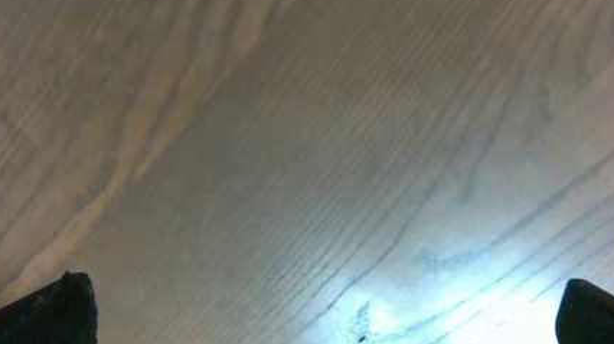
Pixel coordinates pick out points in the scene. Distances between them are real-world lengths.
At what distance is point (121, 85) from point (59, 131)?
0.190 ft

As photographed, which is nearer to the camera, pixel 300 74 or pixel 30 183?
pixel 300 74

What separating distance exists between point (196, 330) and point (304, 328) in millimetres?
82

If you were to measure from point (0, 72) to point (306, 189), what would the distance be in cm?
23.0

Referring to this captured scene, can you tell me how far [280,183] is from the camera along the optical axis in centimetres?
33.1

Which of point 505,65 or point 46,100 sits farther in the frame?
point 46,100

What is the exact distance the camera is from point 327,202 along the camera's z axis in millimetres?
331

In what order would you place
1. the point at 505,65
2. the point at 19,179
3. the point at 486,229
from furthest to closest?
the point at 19,179 > the point at 486,229 > the point at 505,65

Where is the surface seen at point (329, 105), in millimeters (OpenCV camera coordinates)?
(16, -45, 317)

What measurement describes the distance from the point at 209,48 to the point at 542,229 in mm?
262

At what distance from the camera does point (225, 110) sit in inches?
12.74

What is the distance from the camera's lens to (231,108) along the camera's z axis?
1.059 ft

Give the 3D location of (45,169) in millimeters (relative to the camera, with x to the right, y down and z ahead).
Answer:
(-189, -2, 345)

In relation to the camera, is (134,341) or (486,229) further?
(134,341)

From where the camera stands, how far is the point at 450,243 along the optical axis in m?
0.330

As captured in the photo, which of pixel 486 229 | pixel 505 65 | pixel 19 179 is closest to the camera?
pixel 505 65

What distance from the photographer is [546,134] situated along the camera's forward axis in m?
0.307

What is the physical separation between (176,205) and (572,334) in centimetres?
29.0

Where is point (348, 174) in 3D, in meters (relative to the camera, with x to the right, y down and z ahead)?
(0.029, 0.002, 0.326)

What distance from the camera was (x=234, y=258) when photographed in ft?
1.136

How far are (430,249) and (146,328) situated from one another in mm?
220

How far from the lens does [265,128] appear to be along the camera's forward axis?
1.063ft

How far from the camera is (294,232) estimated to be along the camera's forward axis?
33.8 centimetres
